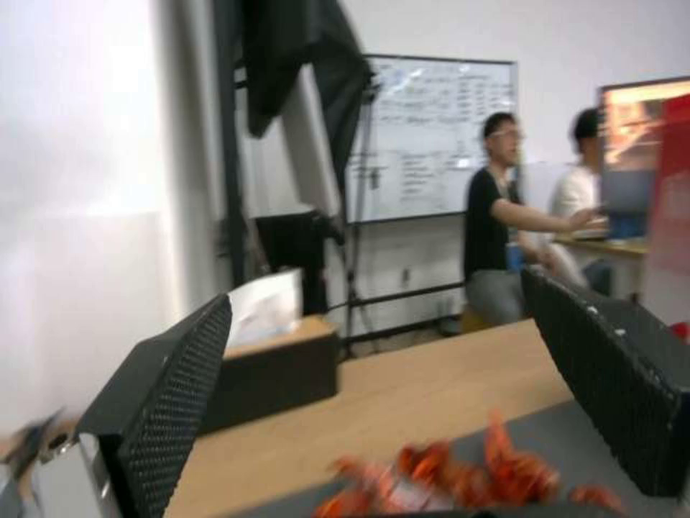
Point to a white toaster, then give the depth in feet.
I can't tell, because I don't see any white toaster.
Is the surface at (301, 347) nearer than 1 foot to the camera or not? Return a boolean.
false
